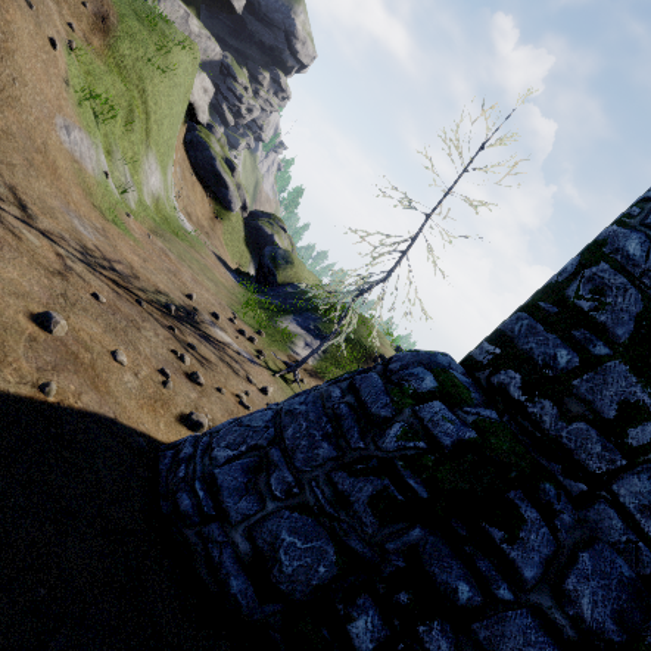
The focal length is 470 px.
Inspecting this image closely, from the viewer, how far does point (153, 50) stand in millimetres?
19848

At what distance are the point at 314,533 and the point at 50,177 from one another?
9.86 m

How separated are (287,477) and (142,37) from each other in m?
21.4

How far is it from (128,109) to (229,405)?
1499cm

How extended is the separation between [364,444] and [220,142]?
41192 millimetres

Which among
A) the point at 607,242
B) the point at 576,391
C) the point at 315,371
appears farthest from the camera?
the point at 315,371

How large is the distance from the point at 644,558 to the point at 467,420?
1.82m

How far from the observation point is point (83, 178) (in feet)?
39.6

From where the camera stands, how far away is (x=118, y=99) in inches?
693

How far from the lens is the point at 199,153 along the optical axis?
125 ft

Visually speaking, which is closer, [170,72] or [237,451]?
[237,451]

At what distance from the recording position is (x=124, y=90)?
1807 centimetres

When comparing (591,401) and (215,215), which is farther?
(215,215)

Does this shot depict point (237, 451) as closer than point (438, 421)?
No

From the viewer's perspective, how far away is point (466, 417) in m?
4.22

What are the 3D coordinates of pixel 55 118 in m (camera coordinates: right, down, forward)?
(-6.37, -4.81, 11.48)

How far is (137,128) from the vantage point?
18.8m

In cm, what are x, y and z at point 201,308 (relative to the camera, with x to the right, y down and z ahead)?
(-321, -38, 1221)

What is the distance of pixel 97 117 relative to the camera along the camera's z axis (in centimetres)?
1473

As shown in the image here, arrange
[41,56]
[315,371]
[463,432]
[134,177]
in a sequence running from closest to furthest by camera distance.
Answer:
[463,432] → [41,56] → [315,371] → [134,177]

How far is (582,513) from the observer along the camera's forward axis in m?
4.11

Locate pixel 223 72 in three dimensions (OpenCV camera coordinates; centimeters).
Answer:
(-1569, -3823, 7482)

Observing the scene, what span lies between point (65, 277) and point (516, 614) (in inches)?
276
